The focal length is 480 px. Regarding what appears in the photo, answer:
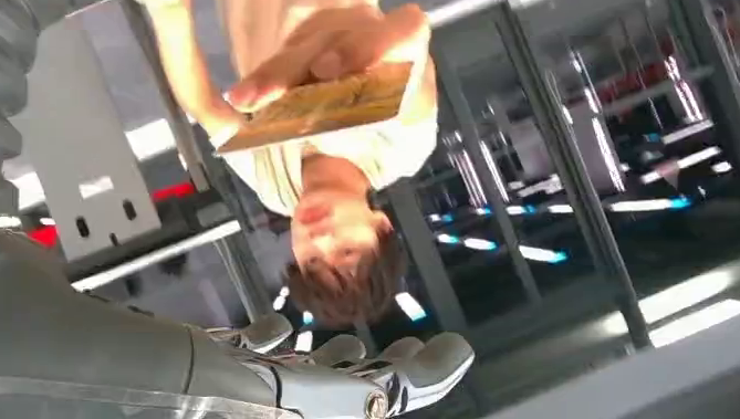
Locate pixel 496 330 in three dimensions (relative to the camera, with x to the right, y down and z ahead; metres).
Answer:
(0.887, 0.859, 3.424)

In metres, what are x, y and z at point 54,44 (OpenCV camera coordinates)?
(-0.717, -0.375, 1.048)

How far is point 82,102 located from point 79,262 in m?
0.364

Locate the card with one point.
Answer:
(324, 108)

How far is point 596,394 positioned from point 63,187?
3454mm

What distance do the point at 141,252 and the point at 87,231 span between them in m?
0.116

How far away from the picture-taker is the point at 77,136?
1.000 meters

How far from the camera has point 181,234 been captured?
0.986 metres

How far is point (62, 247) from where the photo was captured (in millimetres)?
926

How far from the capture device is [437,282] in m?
3.410

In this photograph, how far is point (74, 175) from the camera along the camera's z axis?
973 millimetres

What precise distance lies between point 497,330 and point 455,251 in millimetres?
635

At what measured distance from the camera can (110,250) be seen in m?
0.942

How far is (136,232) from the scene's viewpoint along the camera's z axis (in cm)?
96.7

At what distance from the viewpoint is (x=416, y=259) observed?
3396mm
